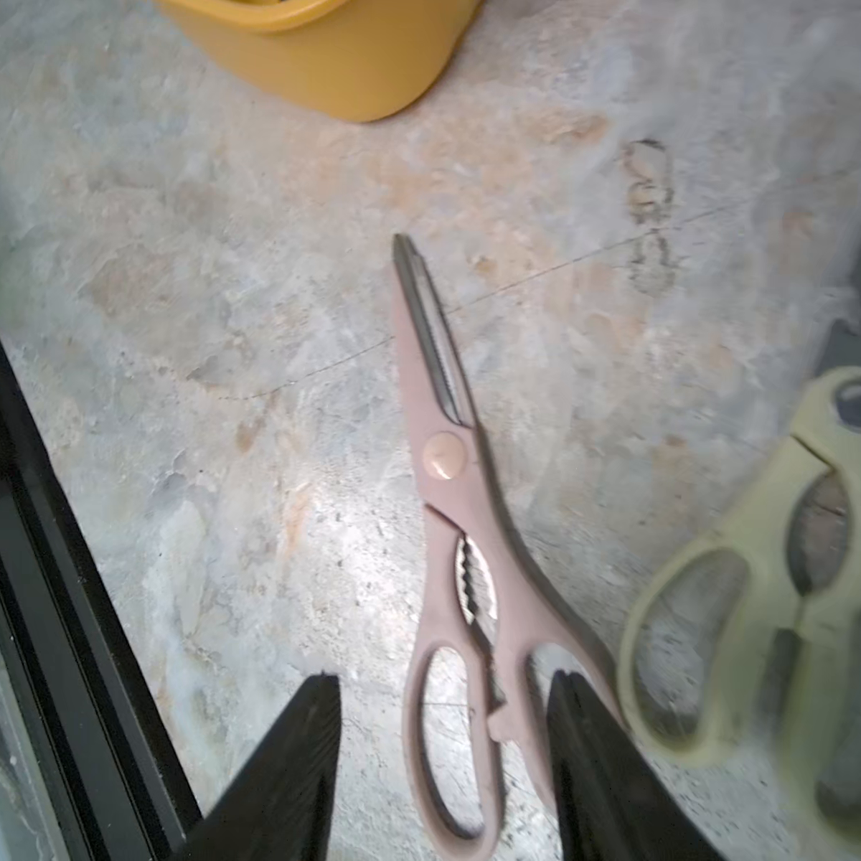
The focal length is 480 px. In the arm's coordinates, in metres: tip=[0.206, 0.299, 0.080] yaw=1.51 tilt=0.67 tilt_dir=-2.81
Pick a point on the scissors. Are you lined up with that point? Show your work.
Scissors: at (453, 473)
Spot straight below the gripper: (497, 618)
Offset right in the image: about -0.015 m
Offset up in the image: about 0.045 m
Image right, in the arm's axes = (cos(yaw), sin(yaw)) = (cos(1.51), sin(1.51)) = (0.061, 0.998)
Image up, in the arm's axes = (-sin(yaw), cos(yaw)) = (-0.998, 0.061)
Move = offset right * image right + offset up * image up = -0.015 * (0.061, 0.998) + 0.045 * (-0.998, 0.061) = (-0.046, -0.012) m
Goal = tip + move = (0.206, 0.299) + (-0.046, -0.012) = (0.160, 0.287) m
Length of the move = sqrt((-0.046)^2 + (-0.012)^2) = 0.048 m
Lined up (within 0.02 m)? 0.048 >= 0.02, so no
